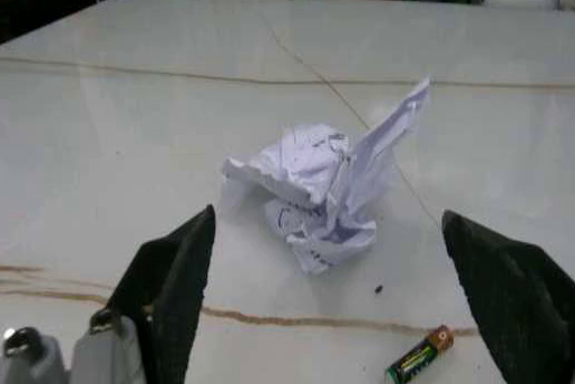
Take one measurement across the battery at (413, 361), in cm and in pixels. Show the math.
True size ~ 4.5 cm
Endpoints: (392, 379), (450, 331)
Size in pixels = sqrt((450 - 392)**2 + (379 - 331)**2) = 75 px
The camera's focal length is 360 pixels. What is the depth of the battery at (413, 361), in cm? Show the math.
Distance = focal length * true size / size in pixels = 360 * 4.5 / 75 = 21.6 cm
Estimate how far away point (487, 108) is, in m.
0.379
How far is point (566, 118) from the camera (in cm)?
35.2
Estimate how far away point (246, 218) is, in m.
0.307
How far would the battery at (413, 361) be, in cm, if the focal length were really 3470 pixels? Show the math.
Distance = focal length * true size / size in pixels = 3470 * 4.5 / 75 = 208.2 cm
